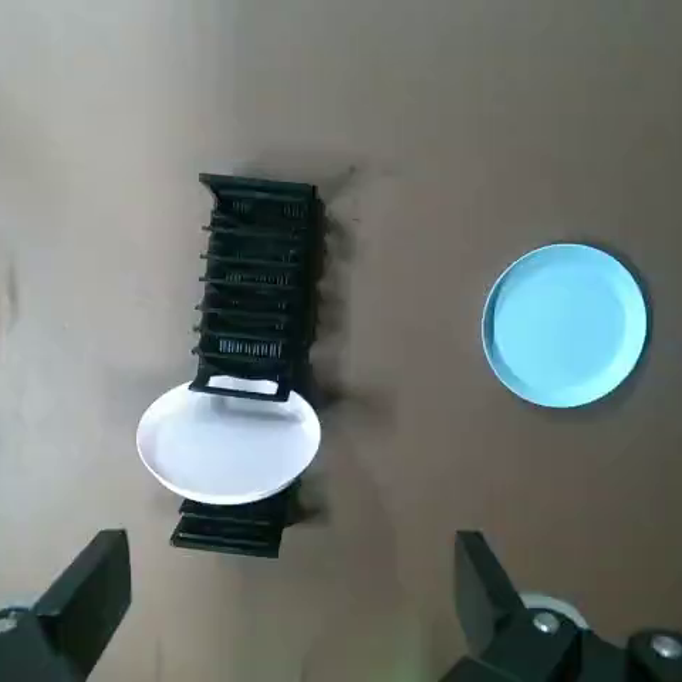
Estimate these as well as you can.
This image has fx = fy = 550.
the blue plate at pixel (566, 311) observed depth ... 628 millimeters
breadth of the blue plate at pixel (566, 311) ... 185 millimeters
